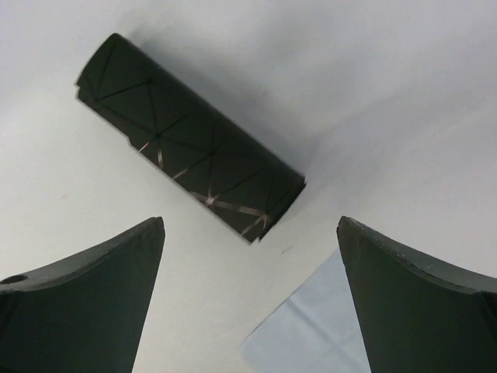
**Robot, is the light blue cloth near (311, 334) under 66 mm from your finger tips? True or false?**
False

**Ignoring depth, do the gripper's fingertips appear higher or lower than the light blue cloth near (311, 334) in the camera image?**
Higher

